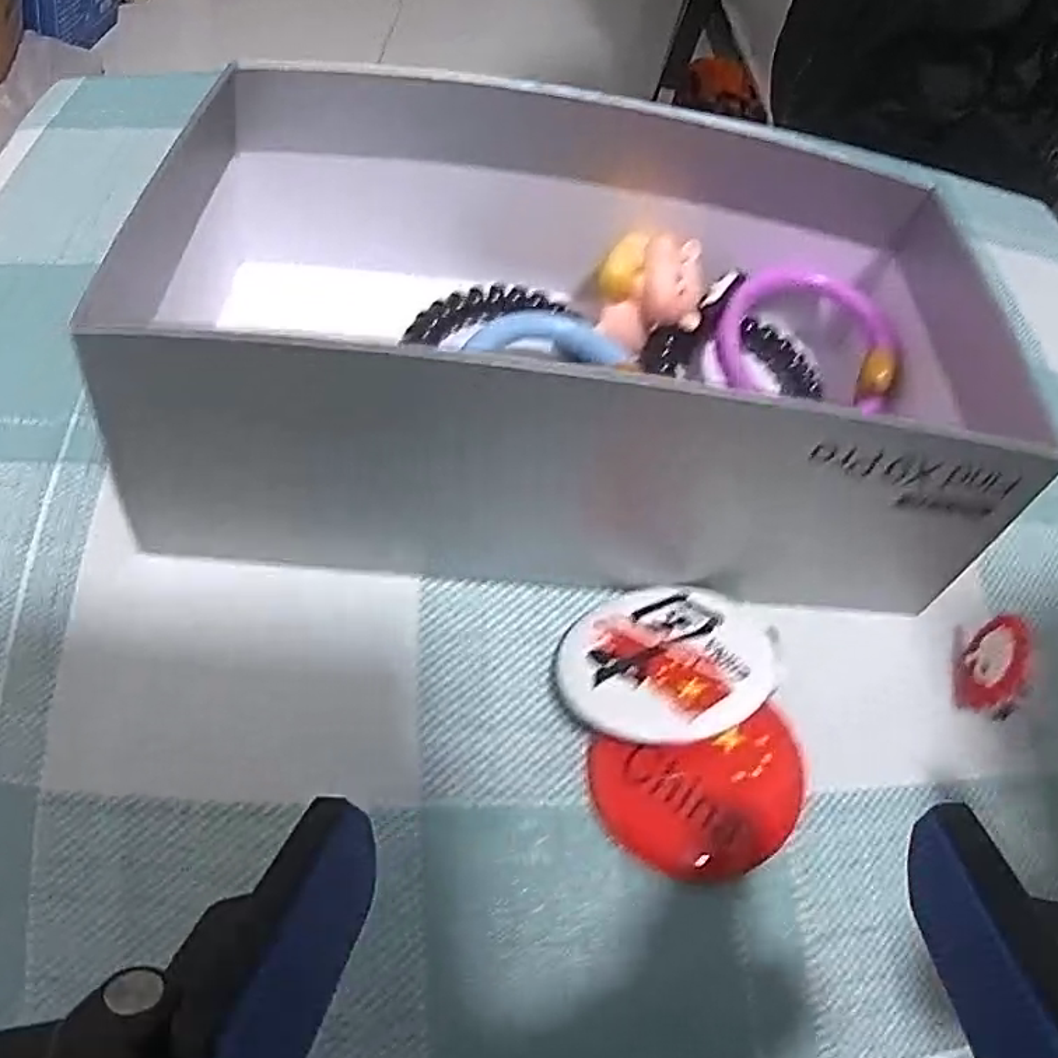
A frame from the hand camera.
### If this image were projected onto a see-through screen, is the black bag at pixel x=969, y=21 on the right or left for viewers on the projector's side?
right

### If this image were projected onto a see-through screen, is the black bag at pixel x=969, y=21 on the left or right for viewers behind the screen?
left

